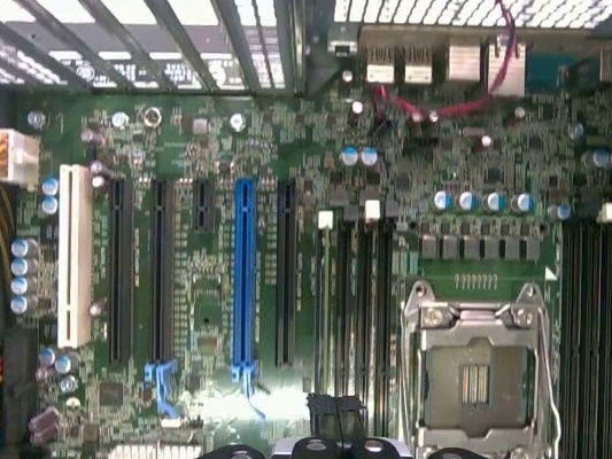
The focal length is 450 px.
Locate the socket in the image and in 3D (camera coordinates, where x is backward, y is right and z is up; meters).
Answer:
(480, 380), at (-0.222, 0.088, -0.076)

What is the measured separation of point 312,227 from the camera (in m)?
0.226

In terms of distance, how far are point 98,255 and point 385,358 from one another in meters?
0.152

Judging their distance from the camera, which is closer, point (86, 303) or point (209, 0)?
point (209, 0)

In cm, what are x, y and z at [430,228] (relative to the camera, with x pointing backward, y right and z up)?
(-22.7, 6.2, 0.0)

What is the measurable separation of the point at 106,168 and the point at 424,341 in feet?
0.580

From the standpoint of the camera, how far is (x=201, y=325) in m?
0.226

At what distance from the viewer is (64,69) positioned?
197mm

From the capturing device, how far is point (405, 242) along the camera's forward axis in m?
0.227

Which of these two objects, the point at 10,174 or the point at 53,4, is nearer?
the point at 53,4

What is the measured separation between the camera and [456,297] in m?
0.226

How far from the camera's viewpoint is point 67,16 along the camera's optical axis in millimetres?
151

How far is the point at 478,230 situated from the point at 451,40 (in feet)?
0.298

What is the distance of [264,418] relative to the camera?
0.225 meters

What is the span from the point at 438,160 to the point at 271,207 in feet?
0.286

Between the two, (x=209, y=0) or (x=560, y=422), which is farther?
(x=560, y=422)

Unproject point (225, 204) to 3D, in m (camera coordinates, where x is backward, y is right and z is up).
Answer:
(-0.227, -0.040, 0.012)

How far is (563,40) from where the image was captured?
0.200 m
